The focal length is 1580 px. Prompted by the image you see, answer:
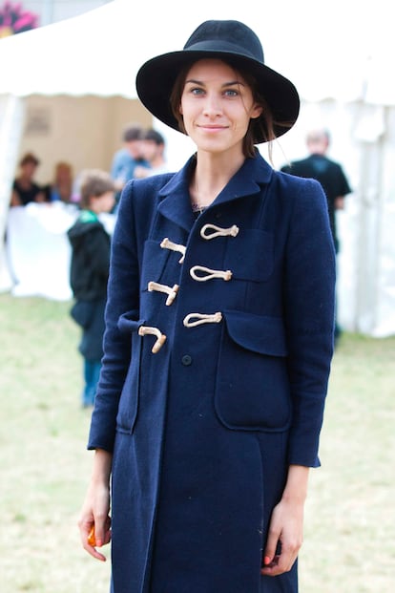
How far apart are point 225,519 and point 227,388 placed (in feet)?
0.89

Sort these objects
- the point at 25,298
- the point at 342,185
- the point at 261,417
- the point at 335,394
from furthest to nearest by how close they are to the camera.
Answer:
1. the point at 25,298
2. the point at 342,185
3. the point at 335,394
4. the point at 261,417

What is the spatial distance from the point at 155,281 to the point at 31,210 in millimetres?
15140

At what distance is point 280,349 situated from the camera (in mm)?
3280

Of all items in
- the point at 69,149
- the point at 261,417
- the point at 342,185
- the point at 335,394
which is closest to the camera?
the point at 261,417

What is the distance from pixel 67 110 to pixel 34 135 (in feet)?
2.32

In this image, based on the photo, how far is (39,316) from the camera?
16263 mm

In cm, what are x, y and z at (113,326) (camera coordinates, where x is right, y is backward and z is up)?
(-19, -351, -7)

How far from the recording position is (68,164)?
2255 cm

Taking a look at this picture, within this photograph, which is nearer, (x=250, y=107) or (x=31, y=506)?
(x=250, y=107)

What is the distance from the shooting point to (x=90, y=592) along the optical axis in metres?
5.97

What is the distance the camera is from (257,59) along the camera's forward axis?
3.25 meters

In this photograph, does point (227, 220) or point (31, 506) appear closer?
point (227, 220)

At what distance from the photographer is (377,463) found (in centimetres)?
886

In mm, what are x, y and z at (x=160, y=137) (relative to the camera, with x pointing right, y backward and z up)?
(-311, -13347, 1341)

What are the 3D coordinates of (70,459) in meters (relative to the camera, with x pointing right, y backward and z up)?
(-0.71, -8.82, -0.91)

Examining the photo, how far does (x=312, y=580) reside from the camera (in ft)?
20.4

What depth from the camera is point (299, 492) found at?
327 centimetres

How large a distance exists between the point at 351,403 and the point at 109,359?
7730 mm

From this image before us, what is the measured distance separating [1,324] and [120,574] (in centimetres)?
1226

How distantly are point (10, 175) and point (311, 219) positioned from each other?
13.4 metres

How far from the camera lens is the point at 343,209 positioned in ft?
47.3

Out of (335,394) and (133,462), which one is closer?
(133,462)
